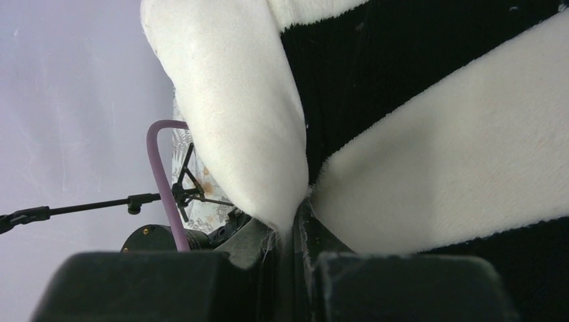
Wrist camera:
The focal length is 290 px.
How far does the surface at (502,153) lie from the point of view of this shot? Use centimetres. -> ~13.1 centimetres
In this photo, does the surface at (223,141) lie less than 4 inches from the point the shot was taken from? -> No
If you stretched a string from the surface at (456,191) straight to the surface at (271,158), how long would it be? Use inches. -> ~3.5 inches
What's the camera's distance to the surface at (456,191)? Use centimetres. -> ~13.7 centimetres
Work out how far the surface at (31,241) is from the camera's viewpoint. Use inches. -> ~22.8 inches
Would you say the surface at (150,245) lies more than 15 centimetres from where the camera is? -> Yes
